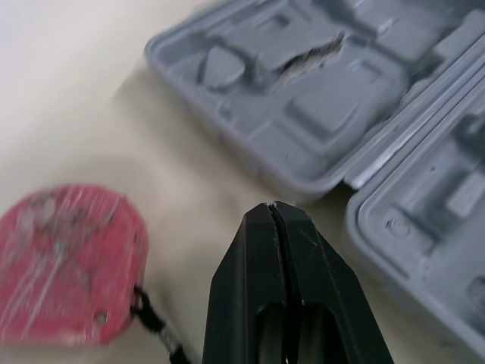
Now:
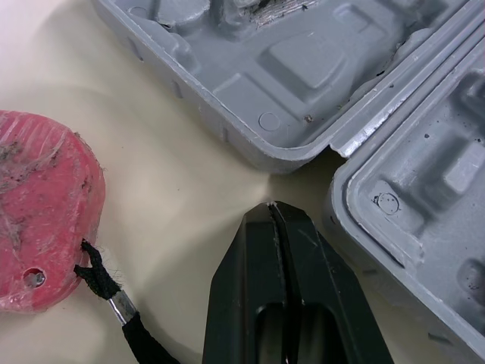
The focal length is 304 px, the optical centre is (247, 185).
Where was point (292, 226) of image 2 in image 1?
on the gripper
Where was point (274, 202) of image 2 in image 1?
on the gripper
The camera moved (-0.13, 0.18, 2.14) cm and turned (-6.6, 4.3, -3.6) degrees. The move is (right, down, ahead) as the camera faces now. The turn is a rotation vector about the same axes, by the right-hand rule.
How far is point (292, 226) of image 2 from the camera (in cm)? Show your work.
Match in image 1: it moves with the camera, so can't triangulate
Depth by eye ≈ 7.2 cm
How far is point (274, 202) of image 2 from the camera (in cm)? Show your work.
Match in image 1: it moves with the camera, so can't triangulate
Depth by eye ≈ 9.1 cm
